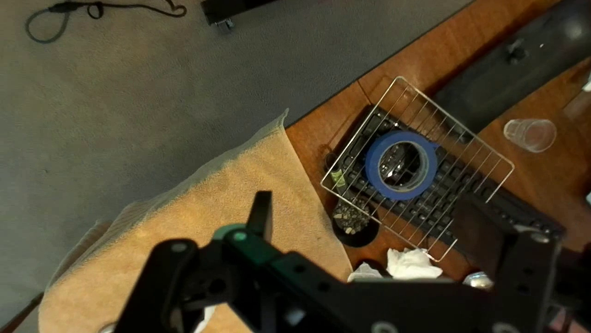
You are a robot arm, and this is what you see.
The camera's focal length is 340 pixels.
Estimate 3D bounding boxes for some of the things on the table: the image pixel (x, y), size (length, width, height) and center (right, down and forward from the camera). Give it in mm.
1. clear plastic cup: [533, 135]; [58, 49, 50]; [375, -53, 545] mm

